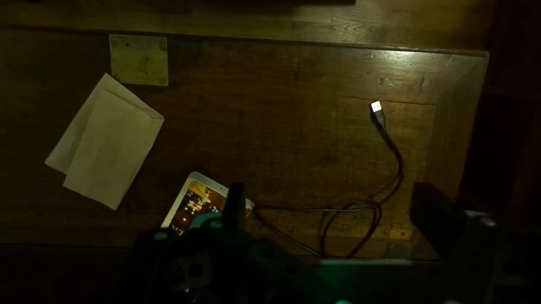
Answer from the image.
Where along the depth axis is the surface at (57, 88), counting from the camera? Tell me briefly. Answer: 43.9 centimeters, roughly.
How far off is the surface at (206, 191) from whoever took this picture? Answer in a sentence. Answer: The camera is 45.2 centimeters from the surface at (206, 191).
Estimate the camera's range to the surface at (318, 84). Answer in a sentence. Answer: Its depth is about 43.9 centimeters.
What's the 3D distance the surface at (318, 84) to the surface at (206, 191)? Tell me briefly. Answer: Roughly 22.3 centimeters.
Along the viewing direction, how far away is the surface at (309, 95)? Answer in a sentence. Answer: The camera is 44.3 centimeters from the surface at (309, 95).
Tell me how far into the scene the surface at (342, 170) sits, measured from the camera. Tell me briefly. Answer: About 47.3 centimeters from the camera.
